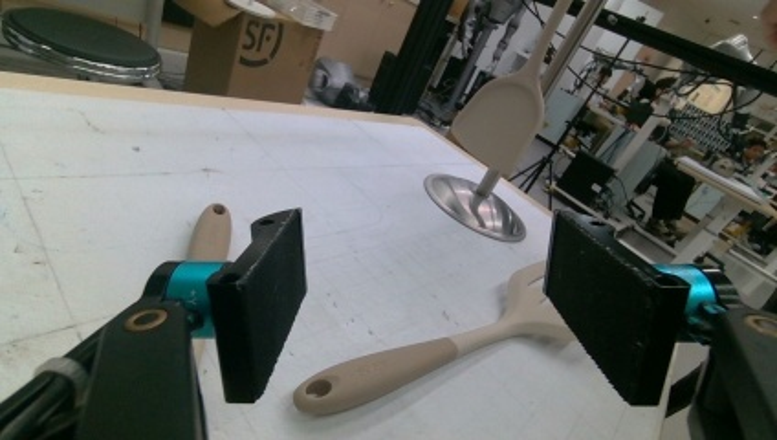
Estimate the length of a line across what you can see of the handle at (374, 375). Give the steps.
Real size ≈ 2.1 cm
Edges: (368, 357), (382, 395)
Size in the image = √((382 − 368)² + (395 − 357)²) = 40 px
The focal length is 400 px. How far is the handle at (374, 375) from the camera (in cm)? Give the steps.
Distance from the camera = focal length × real size / size in the image = 400 × 2.1 / 40 = 21.0 cm
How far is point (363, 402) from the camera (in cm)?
20.6
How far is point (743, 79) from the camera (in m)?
0.846
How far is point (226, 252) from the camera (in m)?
0.251
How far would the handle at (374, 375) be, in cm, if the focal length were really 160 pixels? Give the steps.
Distance from the camera = focal length × real size / size in the image = 160 × 2.1 / 40 = 8.4 cm
